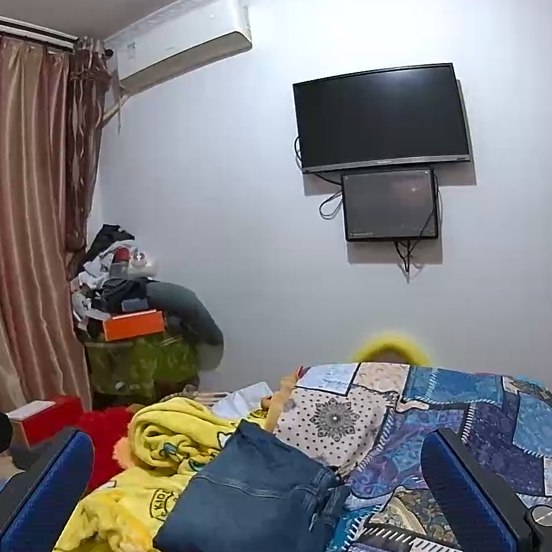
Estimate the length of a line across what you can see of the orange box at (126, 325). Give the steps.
True size ~ 26.0 cm
Edge pixels: (103, 330), (164, 319)
Apparent size = sqrt((164 - 103)**2 + (330 - 319)**2) = 62 px
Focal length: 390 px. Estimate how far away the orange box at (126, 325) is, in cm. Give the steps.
Distance = focal length * true size / apparent size = 390 * 26.0 / 62 = 163.5 cm
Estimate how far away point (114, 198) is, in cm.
204.4
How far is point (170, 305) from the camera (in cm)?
169.2
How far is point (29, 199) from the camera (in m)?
1.49
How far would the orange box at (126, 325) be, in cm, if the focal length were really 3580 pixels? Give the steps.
Distance = focal length * true size / apparent size = 3580 * 26.0 / 62 = 1501.3 cm
